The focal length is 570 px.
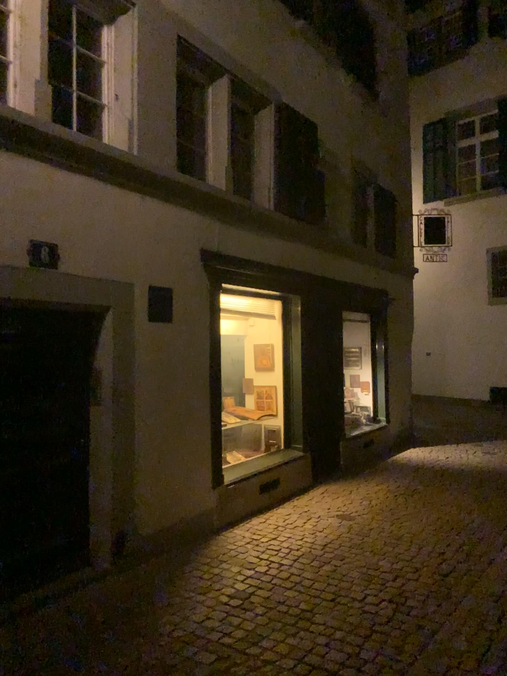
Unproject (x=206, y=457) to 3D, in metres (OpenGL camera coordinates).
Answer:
(-0.40, -1.08, -4.84)

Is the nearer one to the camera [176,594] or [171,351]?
[176,594]

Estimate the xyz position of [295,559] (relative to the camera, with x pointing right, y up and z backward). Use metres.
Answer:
(0.32, -1.71, -4.23)

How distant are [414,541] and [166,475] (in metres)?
2.11

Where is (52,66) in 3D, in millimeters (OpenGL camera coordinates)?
(-1293, 1715, -3672)

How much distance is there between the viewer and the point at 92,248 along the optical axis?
3.90 metres

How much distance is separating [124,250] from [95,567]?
88.7 inches

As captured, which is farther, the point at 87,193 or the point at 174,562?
the point at 174,562

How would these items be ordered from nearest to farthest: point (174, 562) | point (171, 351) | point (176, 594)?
point (176, 594), point (174, 562), point (171, 351)

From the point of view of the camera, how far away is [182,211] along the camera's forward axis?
15.5ft

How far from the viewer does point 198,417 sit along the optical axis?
4.83m

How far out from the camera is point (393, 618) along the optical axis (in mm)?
3424

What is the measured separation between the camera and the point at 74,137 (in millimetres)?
3727

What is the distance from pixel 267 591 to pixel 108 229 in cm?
269

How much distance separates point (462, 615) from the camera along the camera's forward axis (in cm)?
348

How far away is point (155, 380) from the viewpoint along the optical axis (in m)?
4.47

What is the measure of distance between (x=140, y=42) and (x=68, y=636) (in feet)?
13.4

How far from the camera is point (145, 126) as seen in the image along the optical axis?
4391 mm

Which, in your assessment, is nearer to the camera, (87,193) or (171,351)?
(87,193)

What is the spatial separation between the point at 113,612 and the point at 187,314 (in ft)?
7.59

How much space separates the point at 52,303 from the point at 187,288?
1358 mm

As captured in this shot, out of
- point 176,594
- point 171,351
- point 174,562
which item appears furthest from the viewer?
point 171,351

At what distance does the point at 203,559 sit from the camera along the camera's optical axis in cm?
421
